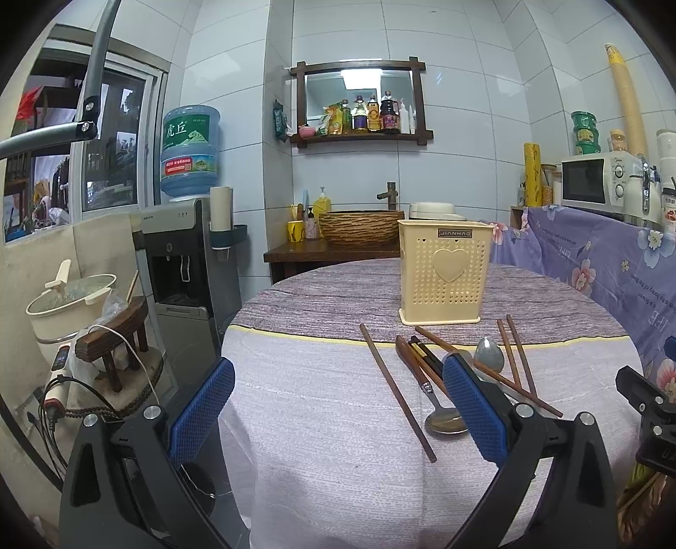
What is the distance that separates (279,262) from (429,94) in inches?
49.57

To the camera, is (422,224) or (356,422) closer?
(356,422)

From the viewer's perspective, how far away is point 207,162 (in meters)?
0.859

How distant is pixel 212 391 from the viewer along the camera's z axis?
0.274ft

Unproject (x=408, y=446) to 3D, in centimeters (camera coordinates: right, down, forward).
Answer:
(5.8, 13.5, 17.8)

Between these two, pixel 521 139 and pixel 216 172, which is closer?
pixel 216 172

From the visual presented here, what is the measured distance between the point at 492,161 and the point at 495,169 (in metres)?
0.053

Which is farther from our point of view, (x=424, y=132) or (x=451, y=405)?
(x=424, y=132)

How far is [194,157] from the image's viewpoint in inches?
31.65

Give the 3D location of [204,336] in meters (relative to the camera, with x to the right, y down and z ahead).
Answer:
(-0.544, 0.216, 0.934)

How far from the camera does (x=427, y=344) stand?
33.1 centimetres

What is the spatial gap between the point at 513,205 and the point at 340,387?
1.547m

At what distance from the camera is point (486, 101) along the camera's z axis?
1.070 metres

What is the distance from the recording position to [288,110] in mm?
1201

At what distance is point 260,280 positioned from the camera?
114.6 centimetres

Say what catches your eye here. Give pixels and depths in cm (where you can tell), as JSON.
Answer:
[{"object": "round table", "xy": [330, 456], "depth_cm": 17.4}, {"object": "microwave", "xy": [592, 182]}, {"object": "pot", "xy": [68, 304]}, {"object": "floral cloth", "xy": [600, 262]}, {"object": "wooden-handled spoon", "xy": [427, 391], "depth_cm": 24.2}, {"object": "water dispenser", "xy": [186, 270]}]

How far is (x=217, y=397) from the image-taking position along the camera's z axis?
86 mm

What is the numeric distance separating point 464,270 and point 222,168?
1090 mm
